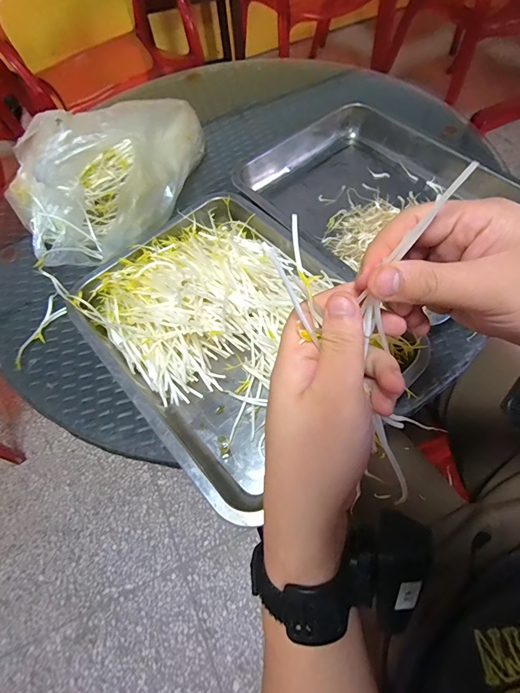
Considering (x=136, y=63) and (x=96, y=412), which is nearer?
(x=96, y=412)

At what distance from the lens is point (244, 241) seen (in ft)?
1.467

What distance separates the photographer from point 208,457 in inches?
13.99

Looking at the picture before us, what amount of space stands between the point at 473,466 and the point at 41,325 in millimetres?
602

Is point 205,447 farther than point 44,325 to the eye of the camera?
No

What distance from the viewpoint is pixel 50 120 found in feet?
1.689

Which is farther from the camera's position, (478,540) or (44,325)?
(44,325)

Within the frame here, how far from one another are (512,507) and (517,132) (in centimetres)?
162.0

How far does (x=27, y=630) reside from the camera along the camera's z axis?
2.840 feet

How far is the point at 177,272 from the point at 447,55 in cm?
213.2

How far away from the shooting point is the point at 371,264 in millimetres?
199

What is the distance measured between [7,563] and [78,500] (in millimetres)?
212

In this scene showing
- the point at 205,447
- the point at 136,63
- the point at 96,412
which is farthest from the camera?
the point at 136,63

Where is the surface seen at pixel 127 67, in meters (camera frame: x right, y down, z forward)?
(-0.497, -1.049, 1.372)

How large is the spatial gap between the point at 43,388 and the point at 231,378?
221mm

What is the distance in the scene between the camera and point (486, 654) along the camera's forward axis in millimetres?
275

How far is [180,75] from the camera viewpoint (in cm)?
72.3

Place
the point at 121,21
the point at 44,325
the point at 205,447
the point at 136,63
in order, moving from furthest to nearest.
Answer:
the point at 121,21, the point at 136,63, the point at 44,325, the point at 205,447

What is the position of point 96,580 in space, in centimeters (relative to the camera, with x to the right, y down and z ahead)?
(-40.6, 58.2, 90.8)

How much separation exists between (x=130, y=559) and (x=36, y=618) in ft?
0.792

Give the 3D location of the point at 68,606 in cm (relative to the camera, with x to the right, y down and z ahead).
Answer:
(-46.3, 63.0, 88.5)

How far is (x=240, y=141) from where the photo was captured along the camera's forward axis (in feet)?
1.985

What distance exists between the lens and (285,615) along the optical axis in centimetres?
19.5
